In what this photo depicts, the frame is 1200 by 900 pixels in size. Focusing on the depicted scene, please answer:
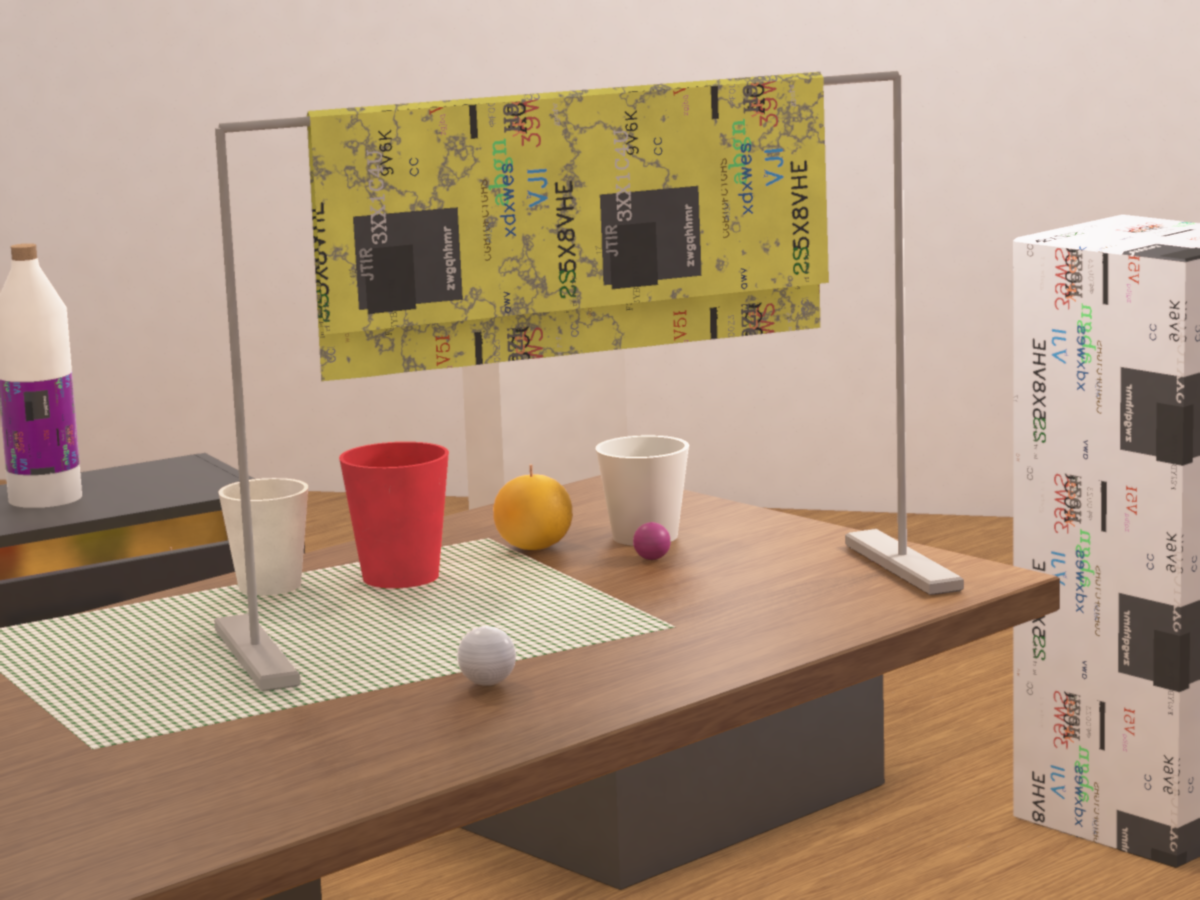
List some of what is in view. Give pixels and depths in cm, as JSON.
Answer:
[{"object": "ball", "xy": [486, 656], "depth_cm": 199.2}]

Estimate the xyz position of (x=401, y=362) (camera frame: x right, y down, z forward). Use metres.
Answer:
(-0.149, -0.066, 2.095)

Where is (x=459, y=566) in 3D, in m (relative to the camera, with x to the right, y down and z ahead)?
(-0.117, 0.097, 2.318)

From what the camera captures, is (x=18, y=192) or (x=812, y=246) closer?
(x=812, y=246)

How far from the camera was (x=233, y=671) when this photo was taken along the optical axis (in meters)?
2.068

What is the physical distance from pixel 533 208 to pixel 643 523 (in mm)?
371

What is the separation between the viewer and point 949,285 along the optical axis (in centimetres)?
544.8

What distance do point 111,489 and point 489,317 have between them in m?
1.427

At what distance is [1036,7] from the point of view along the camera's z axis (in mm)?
5273

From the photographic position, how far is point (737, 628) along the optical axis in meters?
2.126

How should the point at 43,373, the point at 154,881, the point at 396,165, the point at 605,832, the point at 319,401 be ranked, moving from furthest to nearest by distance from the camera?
1. the point at 319,401
2. the point at 605,832
3. the point at 43,373
4. the point at 396,165
5. the point at 154,881

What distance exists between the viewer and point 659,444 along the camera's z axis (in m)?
2.400

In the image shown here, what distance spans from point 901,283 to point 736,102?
207 millimetres

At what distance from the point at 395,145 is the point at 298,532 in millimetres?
373

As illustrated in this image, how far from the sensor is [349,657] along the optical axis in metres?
2.091

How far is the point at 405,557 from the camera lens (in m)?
2.253

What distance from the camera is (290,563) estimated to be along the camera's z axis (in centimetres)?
225.7

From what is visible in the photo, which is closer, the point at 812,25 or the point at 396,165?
the point at 396,165
